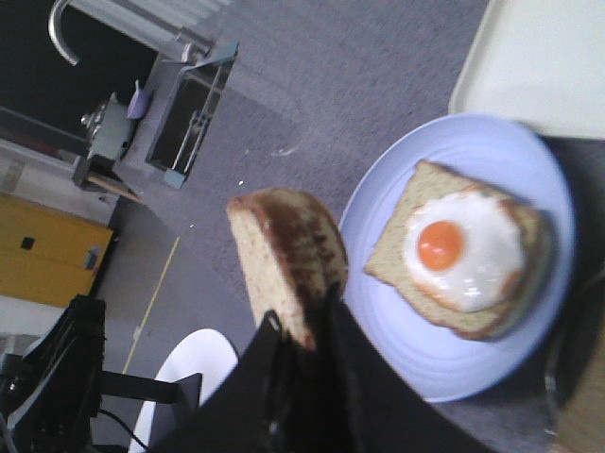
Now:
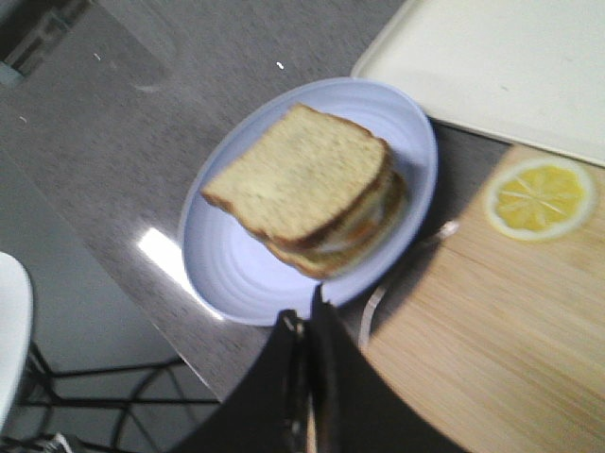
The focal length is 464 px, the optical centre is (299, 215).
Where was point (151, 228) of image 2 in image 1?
hidden
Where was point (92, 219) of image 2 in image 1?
hidden
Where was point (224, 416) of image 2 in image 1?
on the gripper
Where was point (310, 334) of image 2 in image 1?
on the gripper
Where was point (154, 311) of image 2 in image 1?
hidden
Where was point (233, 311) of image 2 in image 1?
hidden
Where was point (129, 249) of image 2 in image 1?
hidden
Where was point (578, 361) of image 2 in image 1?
out of view
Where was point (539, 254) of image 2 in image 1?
out of view
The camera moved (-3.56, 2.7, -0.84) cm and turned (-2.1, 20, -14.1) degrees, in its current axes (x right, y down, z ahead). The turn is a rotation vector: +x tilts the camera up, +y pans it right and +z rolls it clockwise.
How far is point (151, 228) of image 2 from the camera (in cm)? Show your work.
In image 1: hidden, so can't triangulate
Depth by eye ≈ 47.7 cm
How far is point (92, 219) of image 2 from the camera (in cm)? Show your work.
In image 1: hidden, so can't triangulate
Depth by eye ≈ 53.8 cm
